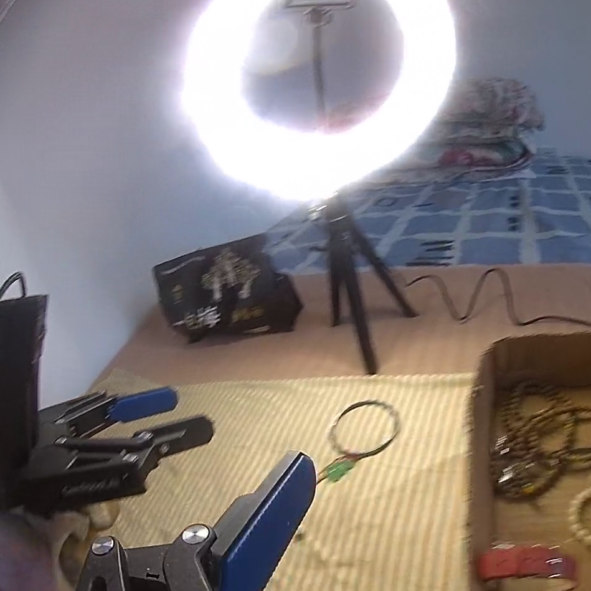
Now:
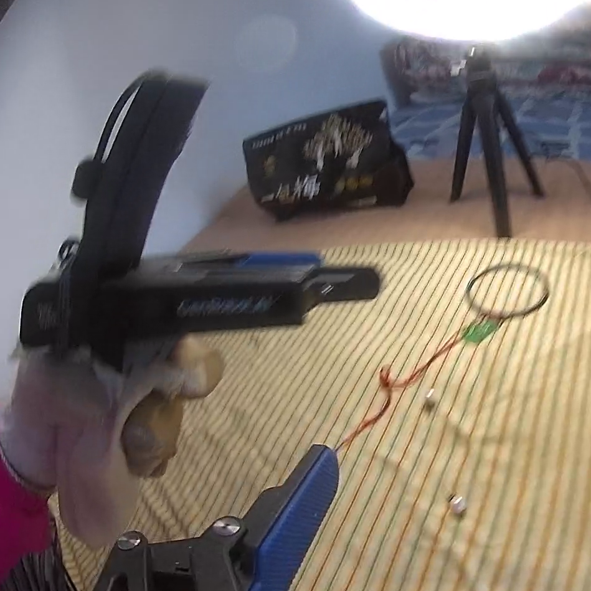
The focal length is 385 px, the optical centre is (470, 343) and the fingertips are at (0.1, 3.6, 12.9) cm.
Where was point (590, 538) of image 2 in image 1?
out of view
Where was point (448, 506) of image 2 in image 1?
out of view
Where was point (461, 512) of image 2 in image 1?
out of view
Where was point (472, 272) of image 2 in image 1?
[338, 409]
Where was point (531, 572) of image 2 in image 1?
out of view
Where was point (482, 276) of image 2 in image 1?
[345, 413]
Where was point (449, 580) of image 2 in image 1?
out of view
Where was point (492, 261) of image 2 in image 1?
[355, 397]
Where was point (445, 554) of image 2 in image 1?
out of view
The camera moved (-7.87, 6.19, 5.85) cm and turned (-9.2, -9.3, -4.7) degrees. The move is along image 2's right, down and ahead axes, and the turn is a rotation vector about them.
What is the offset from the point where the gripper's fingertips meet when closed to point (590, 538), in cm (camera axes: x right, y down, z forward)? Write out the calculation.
In image 1: out of view, so can't triangulate
Depth ≈ 17.6 cm
Right of the camera ≈ 6.3 cm
Down from the camera ≈ 10.3 cm
From the fingertips = (right, down, depth) − fingertips = (6.3, 10.3, 17.6) − (0.1, 3.6, 12.9) = (6.2, 6.7, 4.7) cm
Is that point where the fingertips would close? no
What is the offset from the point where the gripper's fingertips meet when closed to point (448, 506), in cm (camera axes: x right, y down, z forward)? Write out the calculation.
In image 1: out of view, so can't triangulate
Depth ≈ 20.0 cm
Right of the camera ≈ -1.2 cm
Down from the camera ≈ 9.1 cm
From the fingertips = (right, down, depth) − fingertips = (-1.2, 9.1, 20.0) − (0.1, 3.6, 12.9) = (-1.3, 5.5, 7.1) cm
Is that point where the fingertips would close? no
